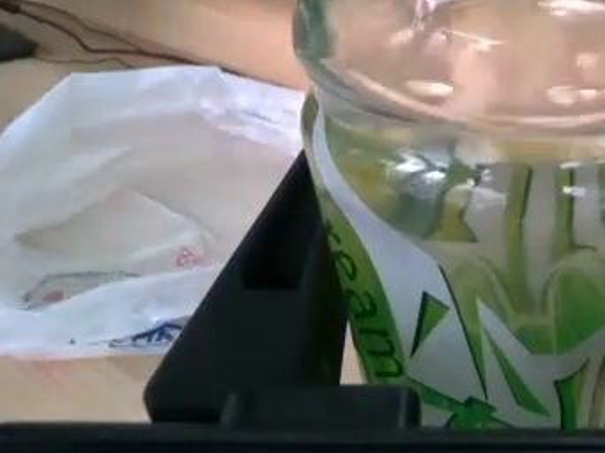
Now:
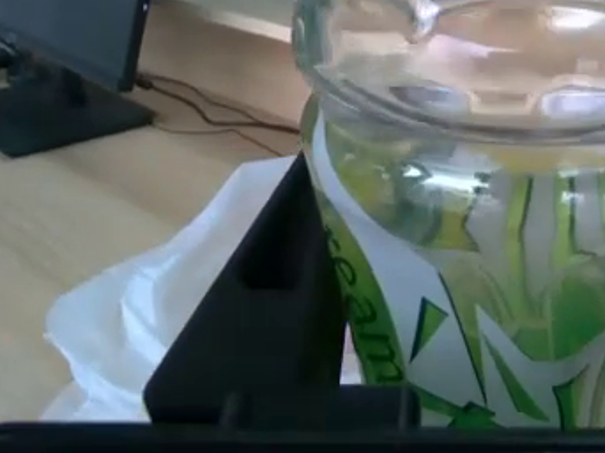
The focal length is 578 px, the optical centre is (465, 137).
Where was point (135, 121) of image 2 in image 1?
[15, 52]
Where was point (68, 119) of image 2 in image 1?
out of view
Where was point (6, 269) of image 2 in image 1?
out of view
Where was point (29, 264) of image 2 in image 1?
out of view
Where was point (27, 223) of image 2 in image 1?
out of view
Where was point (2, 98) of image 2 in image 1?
out of view
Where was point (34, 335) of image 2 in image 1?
out of view
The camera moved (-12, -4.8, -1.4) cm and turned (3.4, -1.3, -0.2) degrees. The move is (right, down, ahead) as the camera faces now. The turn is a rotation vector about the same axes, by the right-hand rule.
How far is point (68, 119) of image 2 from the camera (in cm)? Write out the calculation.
Same point in image 1: out of view, so can't triangulate
Depth ≈ 72.3 cm
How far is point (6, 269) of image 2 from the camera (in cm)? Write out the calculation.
Same point in image 1: out of view, so can't triangulate
Depth ≈ 46.2 cm
